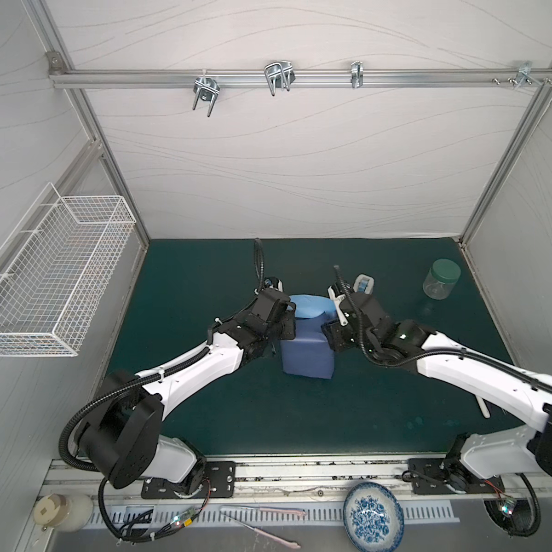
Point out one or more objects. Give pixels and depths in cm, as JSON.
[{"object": "green lid clear jar", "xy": [440, 283], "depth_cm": 102.7}]
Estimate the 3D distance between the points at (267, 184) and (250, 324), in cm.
58.0
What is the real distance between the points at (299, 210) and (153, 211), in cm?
50.7
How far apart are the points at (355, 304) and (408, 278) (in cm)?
52.7
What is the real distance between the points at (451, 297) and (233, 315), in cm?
73.2
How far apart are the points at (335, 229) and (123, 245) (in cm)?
71.7
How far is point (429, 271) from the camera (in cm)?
104.1
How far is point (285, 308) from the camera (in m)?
0.678
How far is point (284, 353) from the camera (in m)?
0.850
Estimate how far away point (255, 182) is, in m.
1.100
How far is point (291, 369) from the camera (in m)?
0.908
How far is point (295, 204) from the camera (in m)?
1.142
